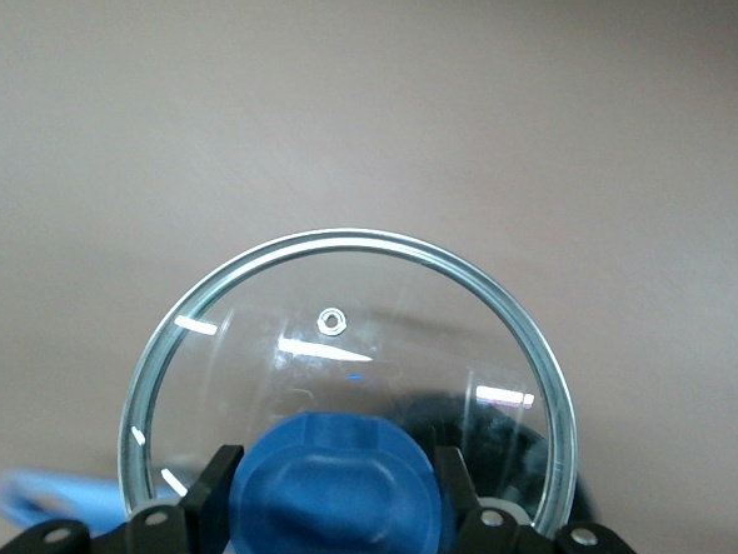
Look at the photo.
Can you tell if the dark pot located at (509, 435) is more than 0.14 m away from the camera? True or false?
True.

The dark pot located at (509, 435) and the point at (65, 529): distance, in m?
0.183 m.

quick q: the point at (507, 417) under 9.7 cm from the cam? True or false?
False.

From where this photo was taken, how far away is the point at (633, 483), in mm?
361 mm.

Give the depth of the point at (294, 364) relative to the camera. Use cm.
26.1 cm.

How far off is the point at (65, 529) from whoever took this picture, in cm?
10.5 cm.

